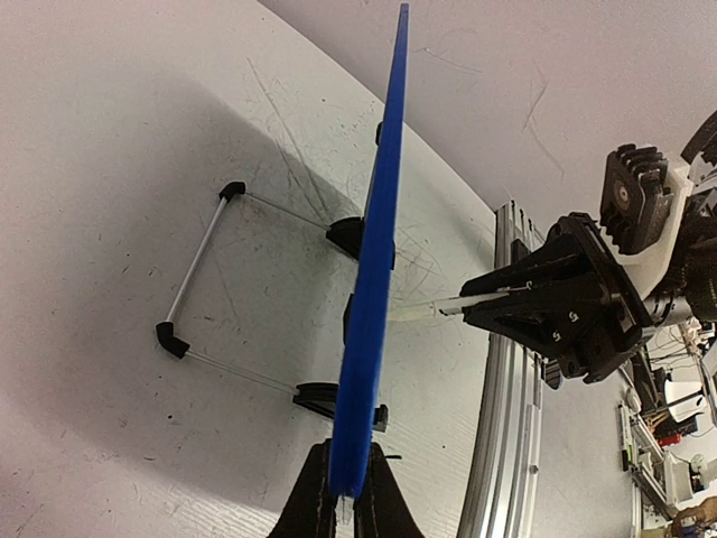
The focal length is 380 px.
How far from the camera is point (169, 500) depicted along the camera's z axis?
0.17 metres

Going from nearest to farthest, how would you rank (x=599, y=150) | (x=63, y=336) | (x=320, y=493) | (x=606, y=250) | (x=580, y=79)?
(x=320, y=493) → (x=63, y=336) → (x=606, y=250) → (x=580, y=79) → (x=599, y=150)

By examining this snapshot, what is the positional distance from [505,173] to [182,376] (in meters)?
0.62

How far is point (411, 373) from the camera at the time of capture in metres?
0.34

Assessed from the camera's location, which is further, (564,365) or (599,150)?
(599,150)

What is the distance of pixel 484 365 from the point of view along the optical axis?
414 millimetres

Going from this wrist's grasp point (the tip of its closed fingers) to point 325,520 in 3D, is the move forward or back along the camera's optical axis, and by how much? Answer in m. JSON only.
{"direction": "back", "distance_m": 0.031}

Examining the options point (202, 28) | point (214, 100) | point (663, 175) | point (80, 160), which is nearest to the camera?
point (663, 175)

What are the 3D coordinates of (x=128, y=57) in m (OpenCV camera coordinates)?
(-0.226, -0.209, 0.307)

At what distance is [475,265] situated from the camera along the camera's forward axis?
512 millimetres

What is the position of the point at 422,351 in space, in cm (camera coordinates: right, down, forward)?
(7.3, 8.8, 36.3)

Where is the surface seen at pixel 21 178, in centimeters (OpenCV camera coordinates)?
(-23.2, -5.9, 19.7)

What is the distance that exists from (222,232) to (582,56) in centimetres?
59.4

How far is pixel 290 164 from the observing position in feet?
1.23

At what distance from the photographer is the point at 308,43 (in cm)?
55.4

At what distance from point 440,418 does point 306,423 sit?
0.477ft

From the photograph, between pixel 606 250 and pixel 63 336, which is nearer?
pixel 63 336

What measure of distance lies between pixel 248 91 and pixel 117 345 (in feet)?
1.03

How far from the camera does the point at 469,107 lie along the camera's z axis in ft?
1.94

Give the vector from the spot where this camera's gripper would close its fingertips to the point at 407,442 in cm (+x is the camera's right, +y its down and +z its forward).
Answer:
(4.9, 10.0, 20.3)

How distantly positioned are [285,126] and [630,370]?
3.160 feet

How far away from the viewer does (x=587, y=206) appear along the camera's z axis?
634mm

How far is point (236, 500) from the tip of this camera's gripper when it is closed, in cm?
15.5

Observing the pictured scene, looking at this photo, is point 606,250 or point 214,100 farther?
point 214,100

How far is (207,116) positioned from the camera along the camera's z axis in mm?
338

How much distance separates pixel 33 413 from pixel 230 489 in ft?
0.41

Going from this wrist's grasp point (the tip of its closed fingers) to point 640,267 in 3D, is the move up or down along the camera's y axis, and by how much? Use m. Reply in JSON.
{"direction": "up", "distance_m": 0.049}
